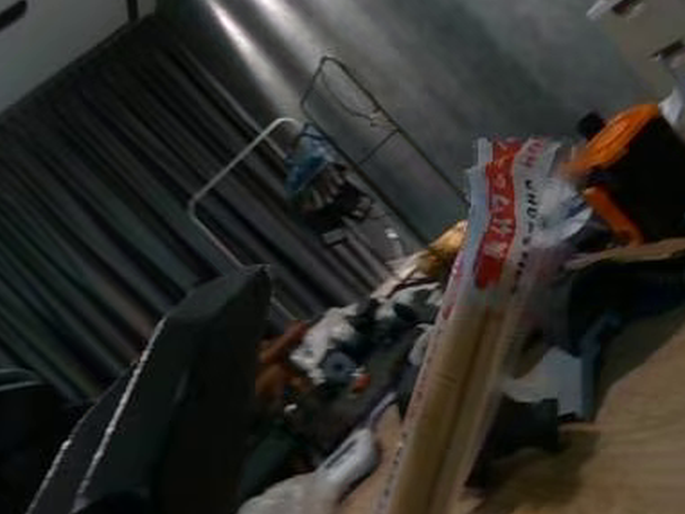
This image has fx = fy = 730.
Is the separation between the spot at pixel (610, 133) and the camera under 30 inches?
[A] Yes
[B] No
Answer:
[A] Yes
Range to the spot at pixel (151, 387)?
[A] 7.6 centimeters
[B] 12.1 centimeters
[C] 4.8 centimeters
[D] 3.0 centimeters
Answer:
[A] 7.6 centimeters
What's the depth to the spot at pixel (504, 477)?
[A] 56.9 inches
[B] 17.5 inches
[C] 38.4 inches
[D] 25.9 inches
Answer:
[B] 17.5 inches
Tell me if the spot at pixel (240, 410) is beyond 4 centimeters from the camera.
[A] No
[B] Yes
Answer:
[B] Yes
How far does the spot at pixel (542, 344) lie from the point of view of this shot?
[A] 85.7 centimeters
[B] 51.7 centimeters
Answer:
[B] 51.7 centimeters
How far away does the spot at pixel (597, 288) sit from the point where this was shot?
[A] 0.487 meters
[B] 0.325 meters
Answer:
[A] 0.487 meters
